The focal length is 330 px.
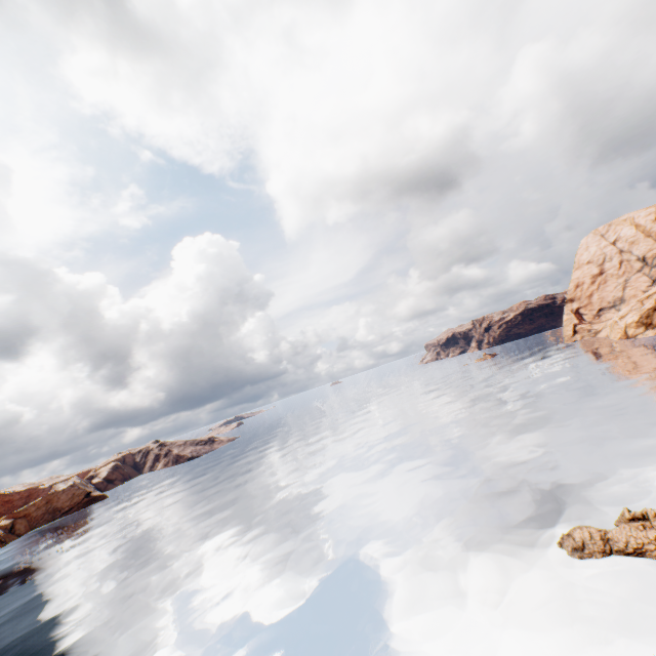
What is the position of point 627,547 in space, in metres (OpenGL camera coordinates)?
(14.57, -10.68, -15.94)

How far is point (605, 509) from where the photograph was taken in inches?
773

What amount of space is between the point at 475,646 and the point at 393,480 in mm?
21455

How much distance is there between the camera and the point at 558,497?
22.4 meters

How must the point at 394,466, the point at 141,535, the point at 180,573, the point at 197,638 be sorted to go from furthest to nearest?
the point at 141,535
the point at 394,466
the point at 180,573
the point at 197,638

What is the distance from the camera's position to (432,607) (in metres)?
16.9

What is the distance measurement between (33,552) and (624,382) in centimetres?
9766

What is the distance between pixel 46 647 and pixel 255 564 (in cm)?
1700

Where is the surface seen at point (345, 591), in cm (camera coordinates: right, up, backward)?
(111, -1631, -2027)

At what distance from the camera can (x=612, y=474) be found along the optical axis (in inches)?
901

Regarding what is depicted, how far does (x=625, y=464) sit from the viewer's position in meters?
23.5

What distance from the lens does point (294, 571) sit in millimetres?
24391

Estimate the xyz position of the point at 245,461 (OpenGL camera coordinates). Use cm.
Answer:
(-1943, -3150, -7725)

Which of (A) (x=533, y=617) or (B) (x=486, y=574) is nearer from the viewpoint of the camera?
(A) (x=533, y=617)

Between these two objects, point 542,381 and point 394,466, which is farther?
point 542,381

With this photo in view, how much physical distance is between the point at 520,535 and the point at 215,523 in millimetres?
35430

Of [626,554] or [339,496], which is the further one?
[339,496]

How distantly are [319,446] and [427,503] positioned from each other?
1598 inches

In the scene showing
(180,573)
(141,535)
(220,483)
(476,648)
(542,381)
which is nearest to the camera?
(476,648)

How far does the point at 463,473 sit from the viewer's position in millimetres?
31156

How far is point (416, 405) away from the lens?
2908 inches

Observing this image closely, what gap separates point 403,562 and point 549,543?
340 inches

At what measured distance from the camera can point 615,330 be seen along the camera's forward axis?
230 ft
